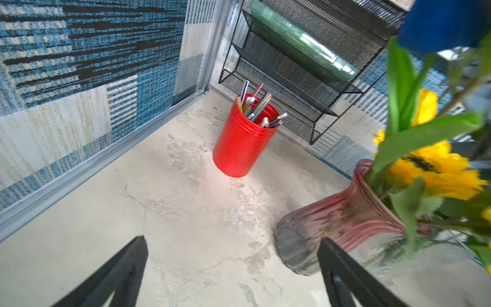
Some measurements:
How far do the arm's fingertips sit from the big sunflower at pixel 432,163? -> 0.23 metres
